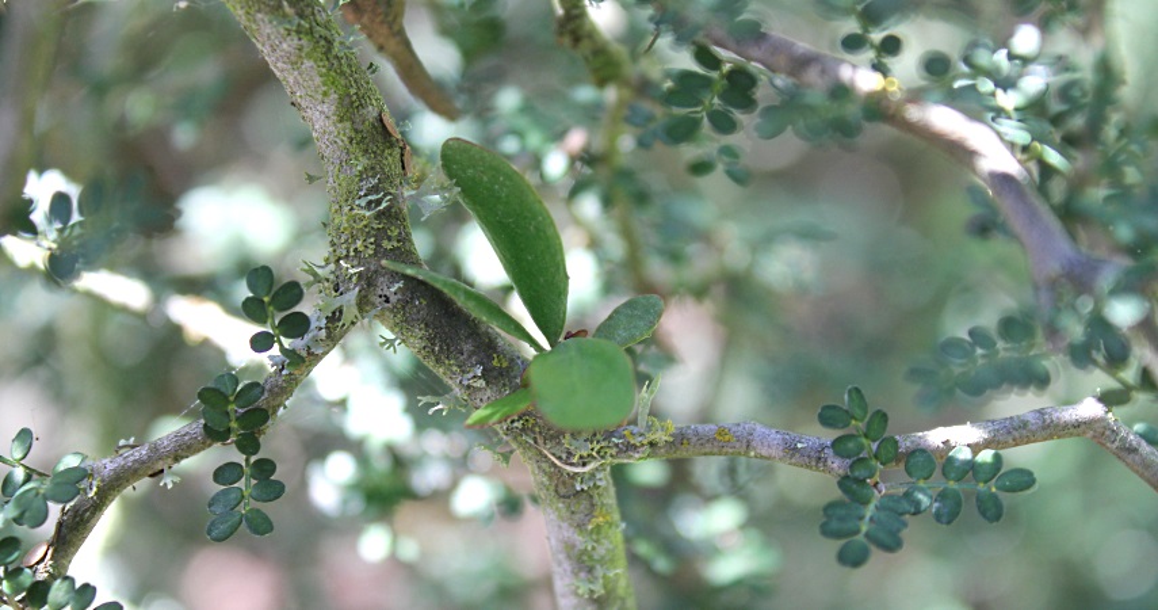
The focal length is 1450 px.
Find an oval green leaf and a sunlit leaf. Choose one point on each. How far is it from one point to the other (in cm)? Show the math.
Oval green leaf: pixel (515, 231), depth ~ 29.5 cm
Sunlit leaf: pixel (470, 301), depth ~ 27.7 cm
Difference across the image ~ 1.6 cm
Depth difference = 29.5 - 27.7 = 1.8 cm
Straight-line distance = sqrt(difference across the image**2 + depth difference**2) = sqrt(1.6**2 + 1.8**2) = 2.4 cm
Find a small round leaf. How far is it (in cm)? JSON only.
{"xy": [583, 384], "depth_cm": 26.4}
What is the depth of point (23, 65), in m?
0.416
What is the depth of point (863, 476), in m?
0.298
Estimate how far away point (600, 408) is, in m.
0.260
